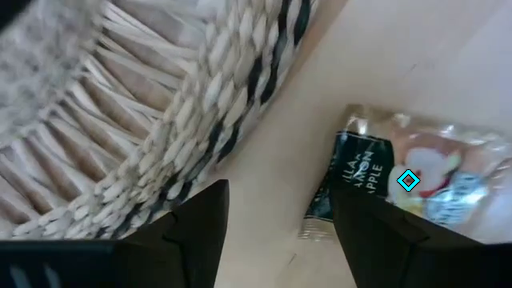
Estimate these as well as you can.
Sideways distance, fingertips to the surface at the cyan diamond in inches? 2.1in right.
